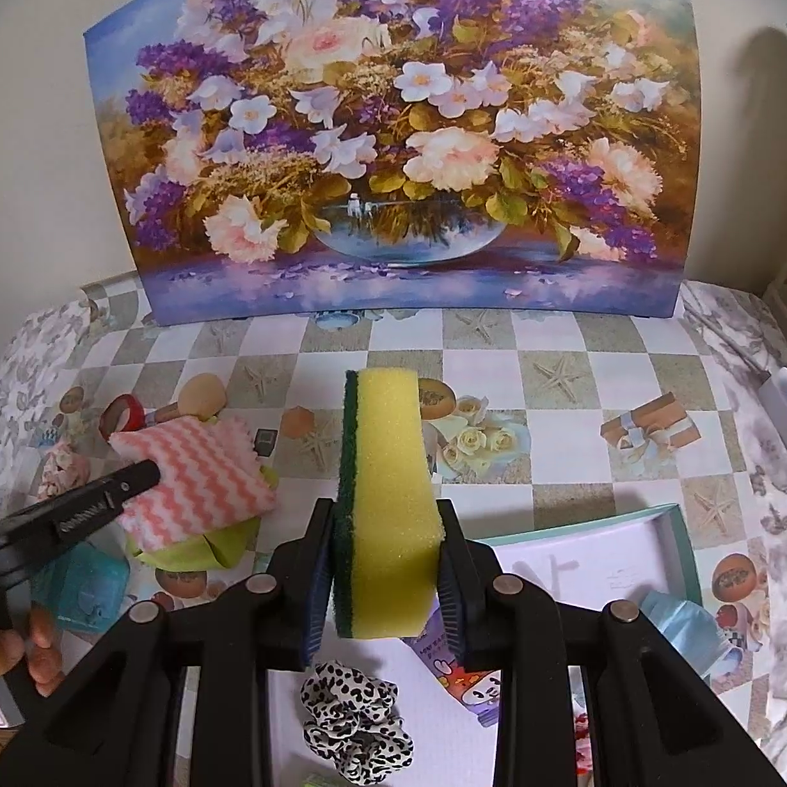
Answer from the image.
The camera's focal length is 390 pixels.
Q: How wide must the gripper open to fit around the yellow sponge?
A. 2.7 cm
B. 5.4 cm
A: A
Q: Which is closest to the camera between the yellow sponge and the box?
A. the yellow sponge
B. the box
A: A
